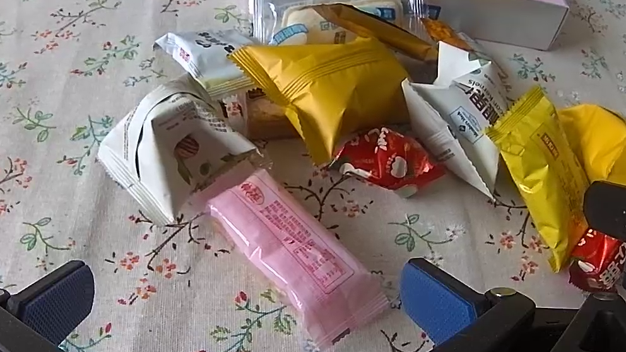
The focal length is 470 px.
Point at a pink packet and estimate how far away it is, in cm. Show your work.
Location: (292, 255)
Edges: (239, 183), (359, 327)
Apparent size = sqrt((359 - 239)^2 + (327 - 183)^2) = 187 px
Real size: about 8.9 cm
Distance = focal length * real size / apparent size = 470 * 8.9 / 187 = 22.4 cm
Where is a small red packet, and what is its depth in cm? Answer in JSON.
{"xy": [387, 160], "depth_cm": 22.5}
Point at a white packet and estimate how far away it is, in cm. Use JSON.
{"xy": [178, 151], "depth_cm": 23.1}
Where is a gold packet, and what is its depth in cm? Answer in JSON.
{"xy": [330, 88], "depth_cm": 22.6}
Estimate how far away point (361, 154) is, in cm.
23.3
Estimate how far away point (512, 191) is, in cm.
24.8
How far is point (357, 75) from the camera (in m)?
0.233
